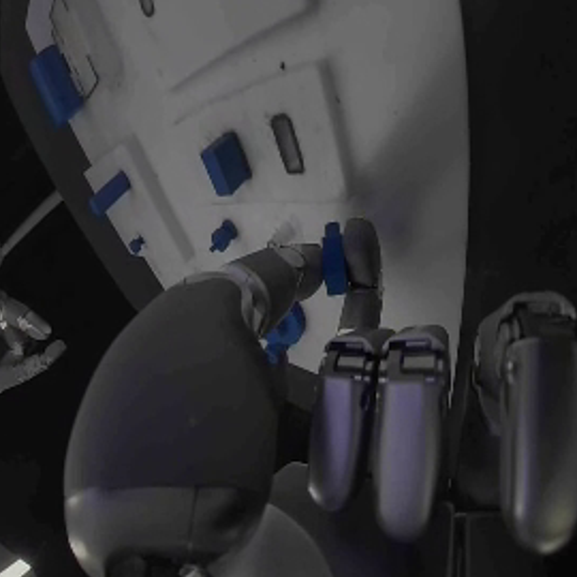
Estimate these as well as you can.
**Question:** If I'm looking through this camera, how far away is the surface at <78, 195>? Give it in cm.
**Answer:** 42.5 cm

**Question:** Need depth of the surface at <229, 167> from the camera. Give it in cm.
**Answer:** 14.7 cm

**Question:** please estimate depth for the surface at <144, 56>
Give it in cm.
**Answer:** 15.3 cm

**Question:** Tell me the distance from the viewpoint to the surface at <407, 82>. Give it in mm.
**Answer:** 93 mm

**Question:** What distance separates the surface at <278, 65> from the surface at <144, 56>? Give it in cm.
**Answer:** 10.3 cm

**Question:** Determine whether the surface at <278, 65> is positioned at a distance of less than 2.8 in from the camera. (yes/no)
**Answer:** no

